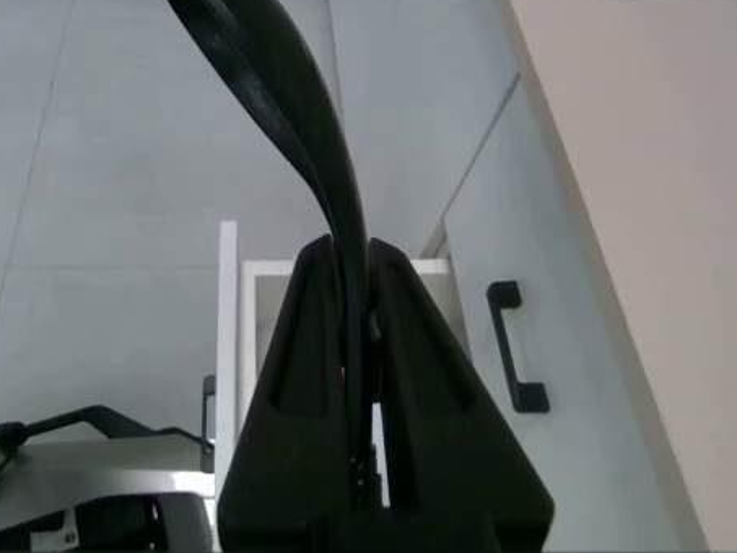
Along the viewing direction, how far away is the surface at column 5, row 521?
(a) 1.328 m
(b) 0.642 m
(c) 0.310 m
b

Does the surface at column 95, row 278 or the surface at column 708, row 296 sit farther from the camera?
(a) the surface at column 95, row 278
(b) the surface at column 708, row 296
a

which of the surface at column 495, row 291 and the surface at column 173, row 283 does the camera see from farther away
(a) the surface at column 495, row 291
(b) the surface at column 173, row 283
b

